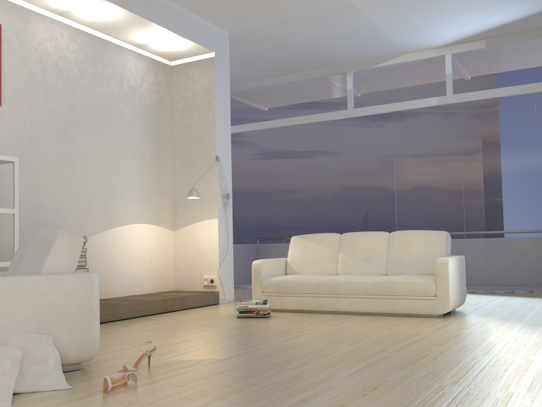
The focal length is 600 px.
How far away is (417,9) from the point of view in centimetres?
750

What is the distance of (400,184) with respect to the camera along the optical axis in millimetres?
9209

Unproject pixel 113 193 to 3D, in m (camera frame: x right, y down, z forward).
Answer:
(-1.85, -0.12, 7.03)

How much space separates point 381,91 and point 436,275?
10479 mm

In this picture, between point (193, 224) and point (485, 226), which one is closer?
point (193, 224)

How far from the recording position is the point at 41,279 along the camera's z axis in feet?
10.9

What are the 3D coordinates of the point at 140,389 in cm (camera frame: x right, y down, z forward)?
(-66, 94, 303)

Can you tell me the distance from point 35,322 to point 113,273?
371cm

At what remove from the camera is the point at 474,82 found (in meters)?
16.1

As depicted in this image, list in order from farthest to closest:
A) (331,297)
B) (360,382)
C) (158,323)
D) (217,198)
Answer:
(217,198) → (331,297) → (158,323) → (360,382)

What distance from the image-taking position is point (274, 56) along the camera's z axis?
916 cm

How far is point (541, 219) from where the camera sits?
27.1 ft

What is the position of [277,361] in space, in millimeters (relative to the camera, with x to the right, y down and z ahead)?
(38, 979, 3729)

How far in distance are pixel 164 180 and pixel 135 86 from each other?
126 cm

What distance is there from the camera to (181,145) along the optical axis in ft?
26.2

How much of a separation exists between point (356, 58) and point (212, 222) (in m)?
3.62

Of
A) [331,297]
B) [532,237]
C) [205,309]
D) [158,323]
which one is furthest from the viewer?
[532,237]

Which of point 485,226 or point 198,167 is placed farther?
point 485,226

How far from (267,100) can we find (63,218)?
5991mm

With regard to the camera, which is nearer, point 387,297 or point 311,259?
point 387,297

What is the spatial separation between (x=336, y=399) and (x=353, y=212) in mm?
12072

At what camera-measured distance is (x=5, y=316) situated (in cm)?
317

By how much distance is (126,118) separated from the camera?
7.30 m
